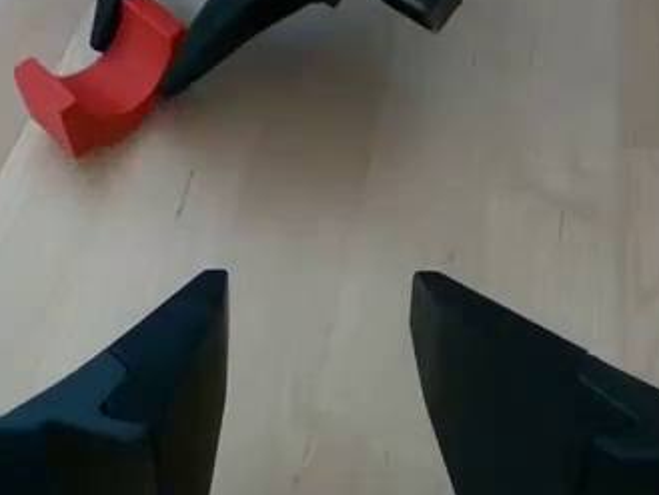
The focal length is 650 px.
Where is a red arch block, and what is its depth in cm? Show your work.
Pixel: (93, 105)
Edges: (38, 122), (186, 29)
Apparent size = √((186 - 38)² + (122 - 29)²) = 175 px
Physical size ≈ 6.6 cm
Distance = focal length · physical size / apparent size = 650 · 6.6 / 175 = 24.5 cm
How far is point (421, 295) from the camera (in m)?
0.102
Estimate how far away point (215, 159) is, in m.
0.257
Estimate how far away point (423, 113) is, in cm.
26.6
